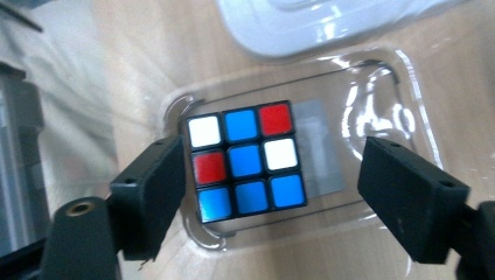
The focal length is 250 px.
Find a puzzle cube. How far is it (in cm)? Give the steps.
Location: (248, 160)
Endpoints: (236, 109), (253, 215)
Size in the image = √((253 - 236)² + (215 - 109)²) = 107 px
Actual size ≈ 5.5 cm
Distance from the camera = focal length · actual size / size in the image = 250 · 5.5 / 107 = 12.9 cm
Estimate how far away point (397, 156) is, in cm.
8.3
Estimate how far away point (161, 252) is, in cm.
18.8
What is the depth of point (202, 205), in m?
0.131
